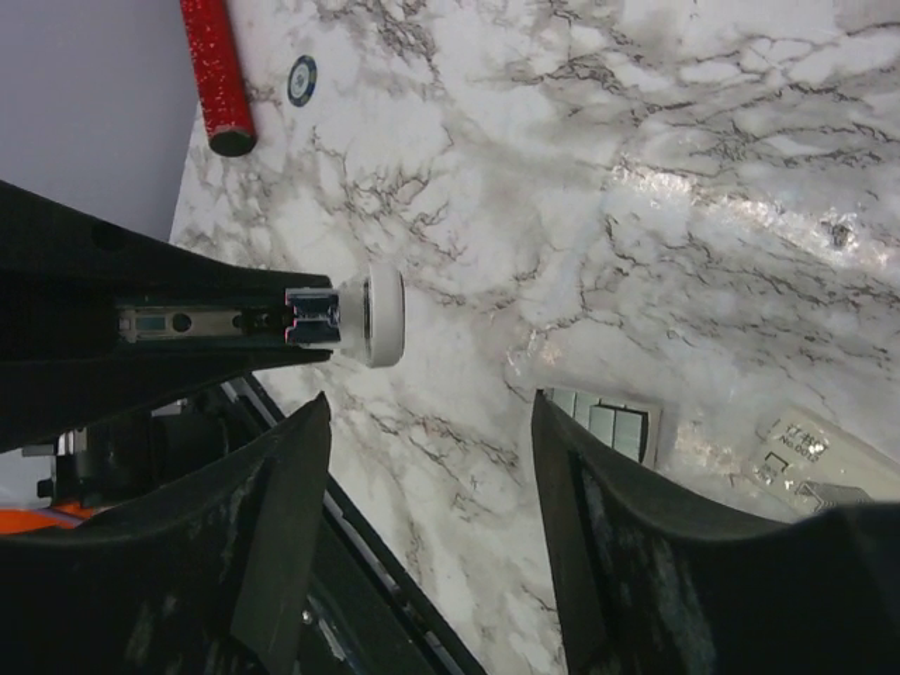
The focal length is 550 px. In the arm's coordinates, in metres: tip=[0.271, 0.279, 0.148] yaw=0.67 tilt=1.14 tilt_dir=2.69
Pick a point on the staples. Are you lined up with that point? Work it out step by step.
Staples: pixel (613, 425)
Spot straight below the gripper: (637, 402)
Offset right in the image ≈ -0.010 m
Offset up in the image ≈ -0.010 m
Image right, in the arm's axes = (cos(yaw), sin(yaw)) = (cos(0.67), sin(0.67)) = (0.784, 0.621)
Image up, in the arm's axes = (-sin(yaw), cos(yaw)) = (-0.621, 0.784)
Move = offset right × image right + offset up × image up = -0.010 × (0.784, 0.621) + (-0.010) × (-0.621, 0.784) = (-0.002, -0.014) m
Target = tip + move = (0.271, 0.279) + (-0.002, -0.014) = (0.269, 0.265) m
Length of the move = √((-0.002)² + (-0.014)²) = 0.014 m
Lined up (within 0.02 m)? 0.014 < 0.02, so yes
